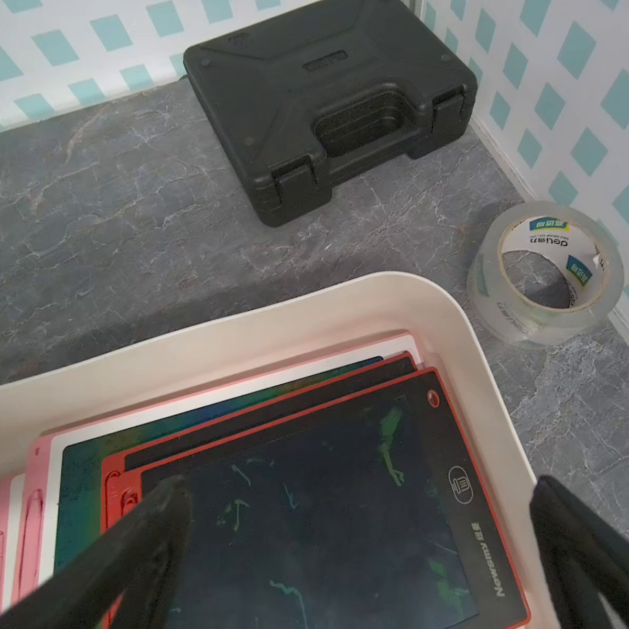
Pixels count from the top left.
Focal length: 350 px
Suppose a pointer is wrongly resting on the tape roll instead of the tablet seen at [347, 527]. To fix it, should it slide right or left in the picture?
Left.
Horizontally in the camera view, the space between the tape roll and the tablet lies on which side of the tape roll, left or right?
Left.
